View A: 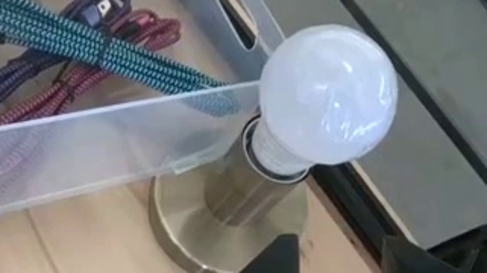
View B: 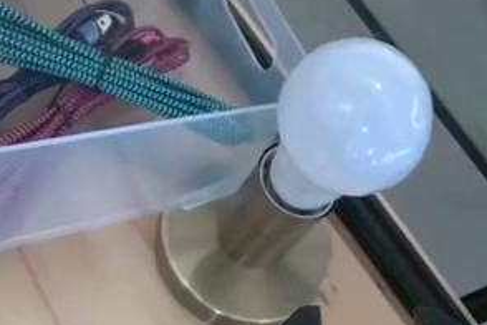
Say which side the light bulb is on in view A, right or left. right
